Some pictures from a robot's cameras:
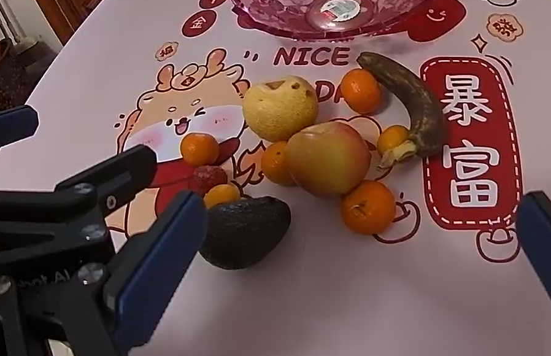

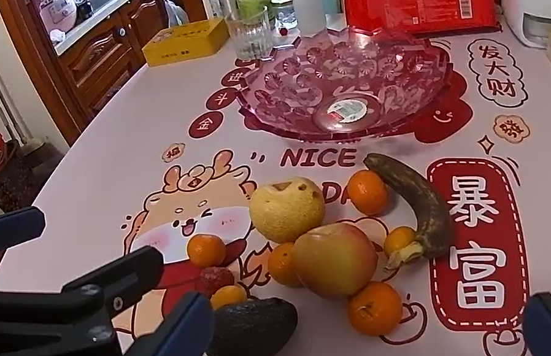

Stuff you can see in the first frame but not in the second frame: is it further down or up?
Down.

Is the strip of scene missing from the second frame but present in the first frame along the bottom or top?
Bottom.

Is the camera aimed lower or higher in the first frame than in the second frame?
Lower.

